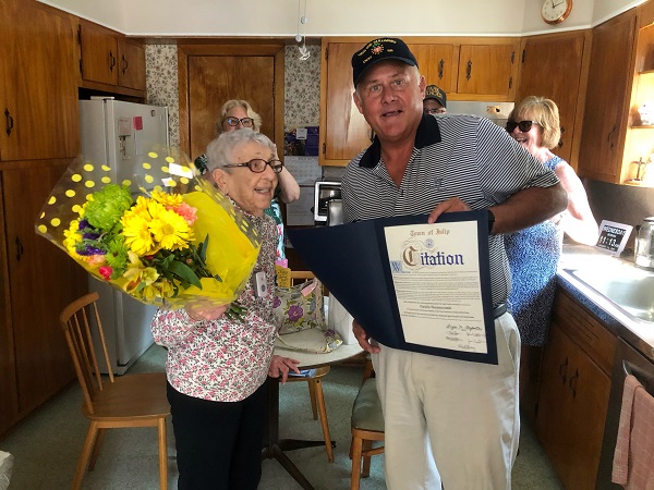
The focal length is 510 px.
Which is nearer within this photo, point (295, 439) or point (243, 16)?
point (295, 439)

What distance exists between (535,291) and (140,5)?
317 cm

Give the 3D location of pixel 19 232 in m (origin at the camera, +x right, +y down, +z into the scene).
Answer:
(-1.59, -0.06, 2.63)

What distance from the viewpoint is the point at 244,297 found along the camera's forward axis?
141 centimetres

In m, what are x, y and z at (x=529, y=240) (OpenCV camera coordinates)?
(0.94, -0.02, 2.36)

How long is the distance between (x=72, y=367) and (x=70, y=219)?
252 centimetres

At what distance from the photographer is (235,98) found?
158 inches

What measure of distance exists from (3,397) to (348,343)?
1817 mm

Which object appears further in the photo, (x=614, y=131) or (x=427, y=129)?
(x=614, y=131)

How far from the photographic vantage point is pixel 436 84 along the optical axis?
3420mm

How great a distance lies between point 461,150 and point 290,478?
1729 millimetres

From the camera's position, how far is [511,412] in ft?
4.44

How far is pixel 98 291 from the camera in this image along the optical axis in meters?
3.27

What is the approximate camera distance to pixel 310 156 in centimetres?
396

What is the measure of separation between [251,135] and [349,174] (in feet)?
1.03

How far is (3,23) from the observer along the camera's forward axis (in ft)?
7.95

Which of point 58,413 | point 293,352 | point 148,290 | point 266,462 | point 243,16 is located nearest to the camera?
point 148,290

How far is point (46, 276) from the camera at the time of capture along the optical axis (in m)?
2.85

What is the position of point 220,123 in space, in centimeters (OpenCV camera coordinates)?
(-60, -68, 285)

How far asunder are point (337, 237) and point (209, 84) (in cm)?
317

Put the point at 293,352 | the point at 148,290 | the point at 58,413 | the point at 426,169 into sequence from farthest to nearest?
the point at 58,413
the point at 293,352
the point at 426,169
the point at 148,290

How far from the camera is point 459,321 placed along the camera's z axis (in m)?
1.22

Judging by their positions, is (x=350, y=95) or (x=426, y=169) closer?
(x=426, y=169)
